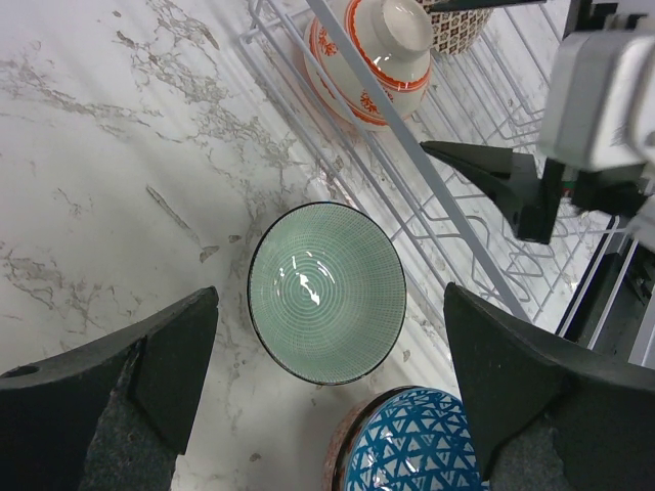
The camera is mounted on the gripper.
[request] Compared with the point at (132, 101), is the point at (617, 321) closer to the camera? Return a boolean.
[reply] false
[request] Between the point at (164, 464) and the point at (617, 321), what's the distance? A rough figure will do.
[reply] 23 inches
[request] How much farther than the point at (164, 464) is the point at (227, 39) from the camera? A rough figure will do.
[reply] 8 inches
